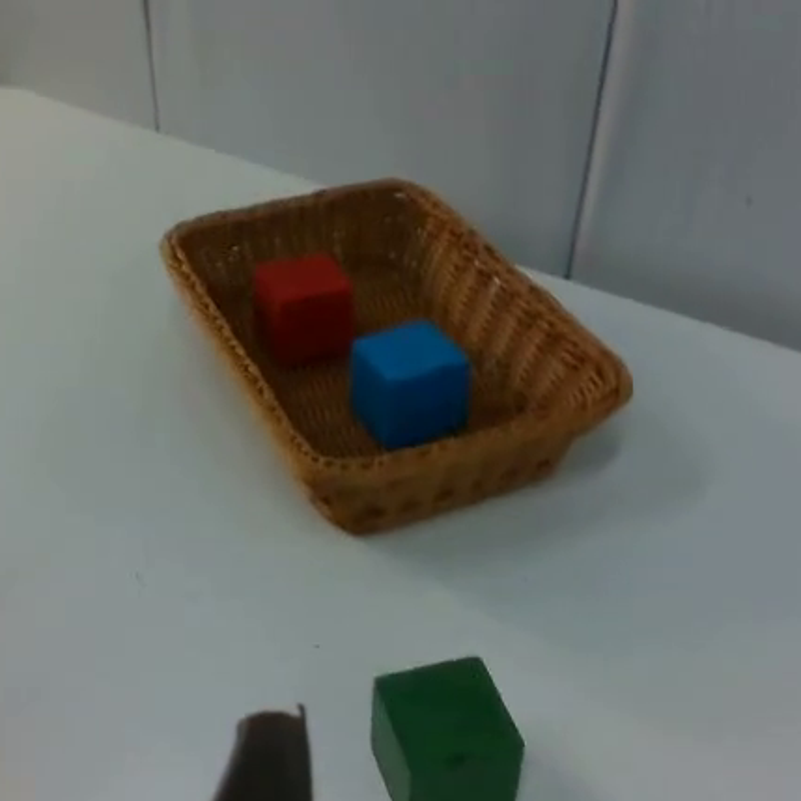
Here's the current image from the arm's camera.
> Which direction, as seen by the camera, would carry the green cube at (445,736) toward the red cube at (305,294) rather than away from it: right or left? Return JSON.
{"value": "left"}
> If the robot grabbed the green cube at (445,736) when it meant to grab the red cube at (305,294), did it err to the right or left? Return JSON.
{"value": "right"}
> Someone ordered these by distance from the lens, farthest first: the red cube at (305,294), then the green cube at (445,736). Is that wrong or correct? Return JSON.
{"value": "correct"}
